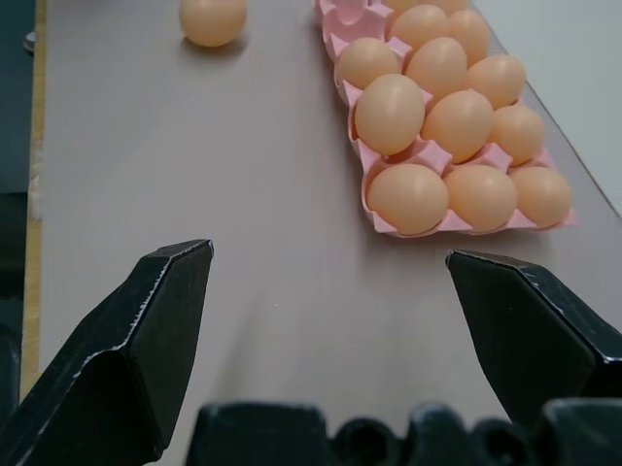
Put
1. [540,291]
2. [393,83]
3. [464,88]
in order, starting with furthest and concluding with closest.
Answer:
1. [464,88]
2. [393,83]
3. [540,291]

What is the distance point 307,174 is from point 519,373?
7.11 inches

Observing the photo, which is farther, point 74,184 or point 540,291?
point 74,184

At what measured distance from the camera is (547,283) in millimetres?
70

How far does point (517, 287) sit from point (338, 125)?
211 millimetres

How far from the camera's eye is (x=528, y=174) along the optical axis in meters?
0.23

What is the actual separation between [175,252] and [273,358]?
0.369 ft

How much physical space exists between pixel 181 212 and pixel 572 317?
0.18 metres

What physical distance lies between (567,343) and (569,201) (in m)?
0.20

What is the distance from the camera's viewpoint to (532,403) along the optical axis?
0.232 feet

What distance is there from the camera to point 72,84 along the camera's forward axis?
0.23 meters

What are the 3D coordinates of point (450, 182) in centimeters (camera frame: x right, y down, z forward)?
(8.1, -2.8, 21.8)

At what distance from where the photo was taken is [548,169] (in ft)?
0.76

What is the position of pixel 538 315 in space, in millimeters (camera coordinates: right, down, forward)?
(41, 15, 67)

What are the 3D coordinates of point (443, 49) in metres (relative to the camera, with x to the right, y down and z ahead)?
(0.090, -0.120, 0.251)

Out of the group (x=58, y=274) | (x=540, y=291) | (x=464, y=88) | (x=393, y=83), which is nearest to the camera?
(x=540, y=291)

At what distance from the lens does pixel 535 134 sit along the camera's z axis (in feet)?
0.78

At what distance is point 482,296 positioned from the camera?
3.41 inches

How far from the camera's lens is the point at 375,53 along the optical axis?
234 millimetres

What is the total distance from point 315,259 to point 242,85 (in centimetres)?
13.6

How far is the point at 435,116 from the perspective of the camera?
235mm

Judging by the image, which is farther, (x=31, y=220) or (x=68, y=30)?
(x=68, y=30)

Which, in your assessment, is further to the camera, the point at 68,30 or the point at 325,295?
the point at 68,30
